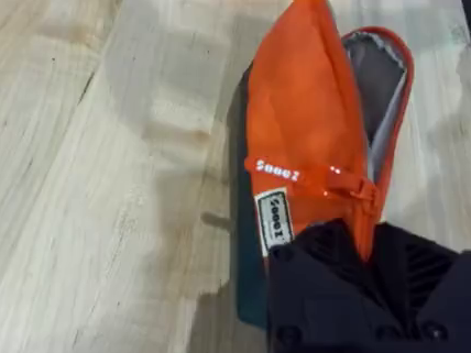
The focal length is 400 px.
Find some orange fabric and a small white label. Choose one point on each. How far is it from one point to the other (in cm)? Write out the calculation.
Orange fabric: pixel (307, 142), depth ≈ 20.3 cm
Small white label: pixel (270, 200), depth ≈ 20.1 cm
Difference across the image ≈ 3.5 cm
Depth difference = 20.3 − 20.1 = 0.2 cm
Distance = √(difference across the image² + depth difference²) = √(3.5² + 0.2²) = 3.5 cm
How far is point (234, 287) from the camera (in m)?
0.249
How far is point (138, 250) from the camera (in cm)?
23.8
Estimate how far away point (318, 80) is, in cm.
20.7
